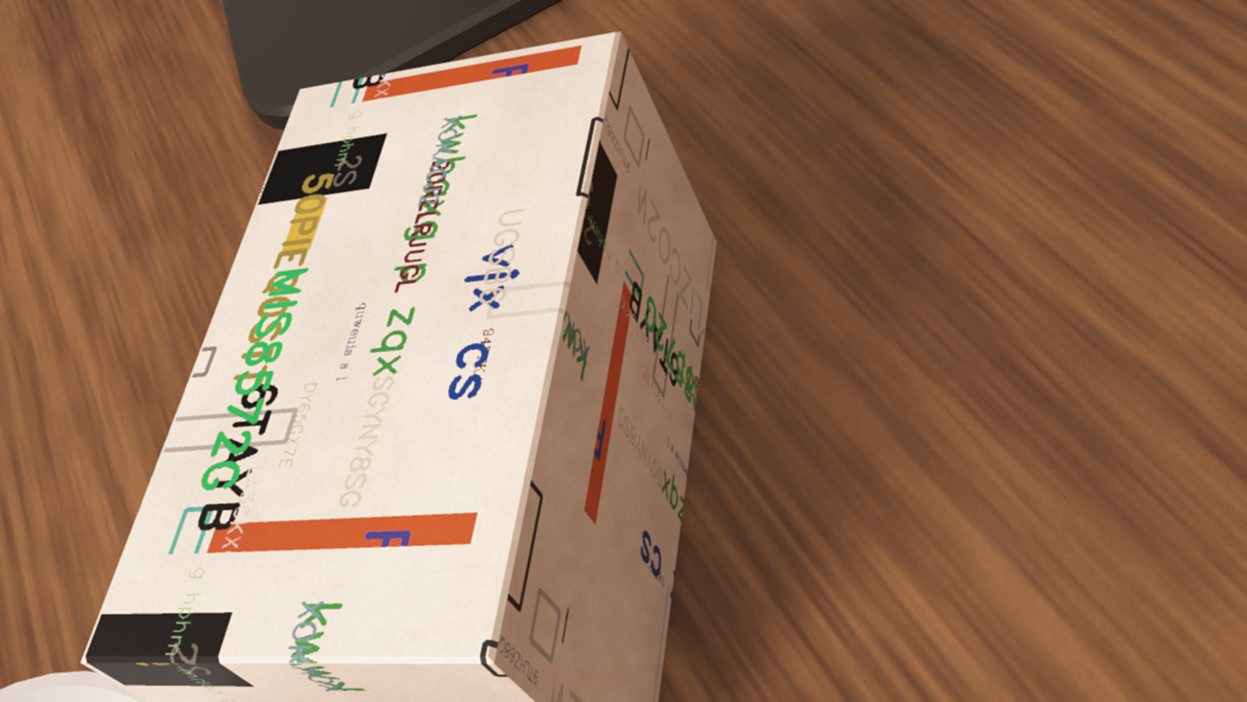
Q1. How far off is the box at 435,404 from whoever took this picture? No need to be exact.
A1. 22 cm

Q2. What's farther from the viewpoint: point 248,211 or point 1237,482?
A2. Point 248,211

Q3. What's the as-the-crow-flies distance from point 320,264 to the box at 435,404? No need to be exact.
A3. 5 cm

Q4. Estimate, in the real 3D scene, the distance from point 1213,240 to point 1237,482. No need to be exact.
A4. 6 cm

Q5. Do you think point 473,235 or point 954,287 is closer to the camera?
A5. Point 473,235

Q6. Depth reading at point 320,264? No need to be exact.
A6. 25 cm

